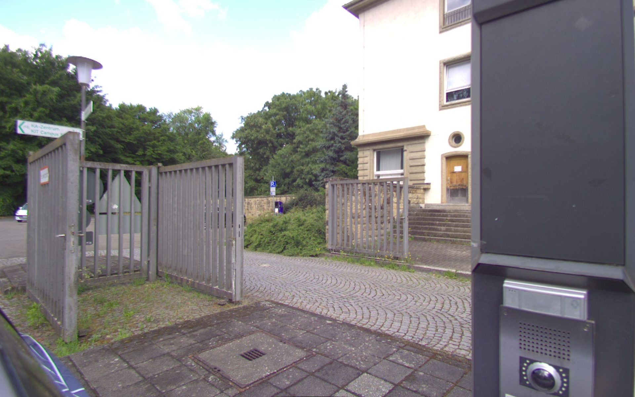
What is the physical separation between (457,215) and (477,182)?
253cm

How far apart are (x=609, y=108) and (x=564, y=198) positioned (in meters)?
3.23

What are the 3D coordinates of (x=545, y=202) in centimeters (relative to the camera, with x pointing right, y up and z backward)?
(877, -18, -1240)

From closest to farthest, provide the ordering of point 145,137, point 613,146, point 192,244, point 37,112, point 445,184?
point 192,244
point 613,146
point 445,184
point 37,112
point 145,137

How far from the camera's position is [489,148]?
45.0 ft

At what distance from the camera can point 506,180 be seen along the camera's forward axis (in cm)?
1332

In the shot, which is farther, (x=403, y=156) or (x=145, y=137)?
(x=145, y=137)

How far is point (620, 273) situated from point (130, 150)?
190 ft

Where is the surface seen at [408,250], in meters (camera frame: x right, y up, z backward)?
(3.06, -1.65, -10.53)

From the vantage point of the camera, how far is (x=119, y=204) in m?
6.06

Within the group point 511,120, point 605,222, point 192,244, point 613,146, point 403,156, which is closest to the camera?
point 192,244

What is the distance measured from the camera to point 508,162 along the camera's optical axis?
13.3m

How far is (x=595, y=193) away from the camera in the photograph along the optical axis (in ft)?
37.6

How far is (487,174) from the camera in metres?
13.8

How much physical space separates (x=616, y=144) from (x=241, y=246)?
13.5 m

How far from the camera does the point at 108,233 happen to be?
5927 millimetres

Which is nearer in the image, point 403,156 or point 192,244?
point 192,244

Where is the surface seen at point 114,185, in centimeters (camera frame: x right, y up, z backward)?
(-362, 20, -603)

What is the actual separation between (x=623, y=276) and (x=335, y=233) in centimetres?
678

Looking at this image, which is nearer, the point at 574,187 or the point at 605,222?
the point at 605,222

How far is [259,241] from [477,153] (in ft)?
32.1

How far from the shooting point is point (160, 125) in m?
52.6

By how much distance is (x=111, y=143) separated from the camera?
44.1 metres
